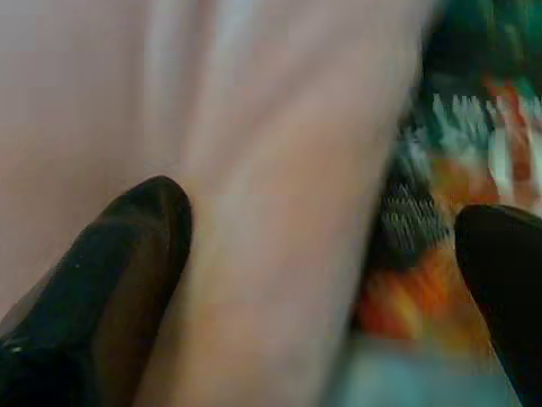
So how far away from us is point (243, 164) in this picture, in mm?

101 mm.

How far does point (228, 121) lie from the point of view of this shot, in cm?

10.4 cm or so.

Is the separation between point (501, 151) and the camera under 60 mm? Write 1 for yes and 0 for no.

0

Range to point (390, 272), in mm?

119 mm from the camera.

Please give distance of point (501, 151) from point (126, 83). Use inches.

4.2 in or so.

